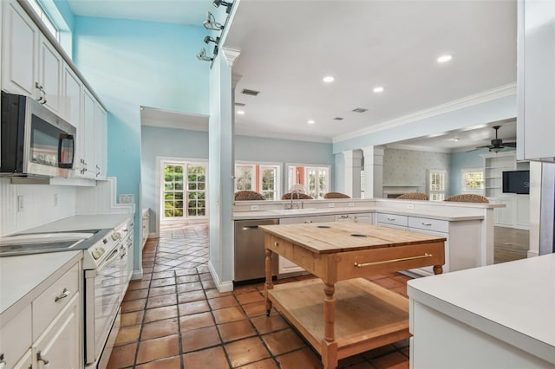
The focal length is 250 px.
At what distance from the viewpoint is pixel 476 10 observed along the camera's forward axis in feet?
7.17

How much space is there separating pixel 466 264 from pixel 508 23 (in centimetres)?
255

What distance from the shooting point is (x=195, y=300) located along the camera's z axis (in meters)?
2.64

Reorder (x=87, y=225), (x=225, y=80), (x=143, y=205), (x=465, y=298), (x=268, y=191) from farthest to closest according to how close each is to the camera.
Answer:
1. (x=268, y=191)
2. (x=143, y=205)
3. (x=225, y=80)
4. (x=87, y=225)
5. (x=465, y=298)

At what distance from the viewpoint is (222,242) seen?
2.90 meters

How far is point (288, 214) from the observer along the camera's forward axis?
3.21 meters

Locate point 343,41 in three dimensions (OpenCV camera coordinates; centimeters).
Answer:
(70, -151, 264)

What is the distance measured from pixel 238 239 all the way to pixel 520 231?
8037mm

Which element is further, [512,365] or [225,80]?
[225,80]

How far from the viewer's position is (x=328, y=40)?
8.63 feet

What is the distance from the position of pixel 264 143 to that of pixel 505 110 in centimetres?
525

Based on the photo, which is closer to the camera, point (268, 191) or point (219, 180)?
point (219, 180)

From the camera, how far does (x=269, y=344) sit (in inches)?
74.8

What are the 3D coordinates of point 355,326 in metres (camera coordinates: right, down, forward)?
(0.54, 0.99, 1.74)

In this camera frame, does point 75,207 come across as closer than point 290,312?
No

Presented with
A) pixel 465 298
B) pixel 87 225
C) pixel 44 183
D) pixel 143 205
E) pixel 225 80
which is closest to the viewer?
pixel 465 298

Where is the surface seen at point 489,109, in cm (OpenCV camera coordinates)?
(341, -121, 404)

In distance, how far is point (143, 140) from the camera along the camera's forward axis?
6.24m

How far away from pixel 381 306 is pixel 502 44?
9.84 feet

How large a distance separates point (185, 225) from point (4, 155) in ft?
19.7

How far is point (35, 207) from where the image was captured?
2086 millimetres

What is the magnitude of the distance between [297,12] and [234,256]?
102 inches

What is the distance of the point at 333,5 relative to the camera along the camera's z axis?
213 centimetres
